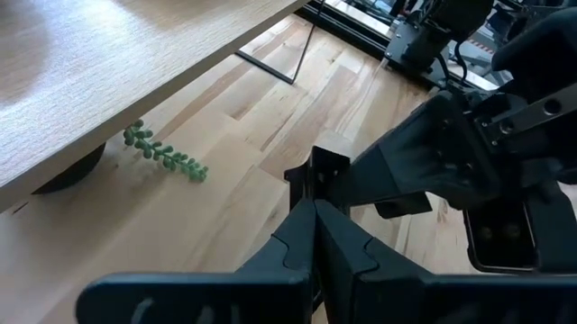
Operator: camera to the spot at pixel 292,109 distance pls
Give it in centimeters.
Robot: 40.6
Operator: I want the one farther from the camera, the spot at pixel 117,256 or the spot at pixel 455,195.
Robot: spot at pixel 117,256
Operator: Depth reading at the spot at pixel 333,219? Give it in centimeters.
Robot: 8.8
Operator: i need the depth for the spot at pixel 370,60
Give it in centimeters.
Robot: 57.3
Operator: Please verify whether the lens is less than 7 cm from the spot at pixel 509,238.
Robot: No.
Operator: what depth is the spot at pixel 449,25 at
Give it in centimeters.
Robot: 49.3
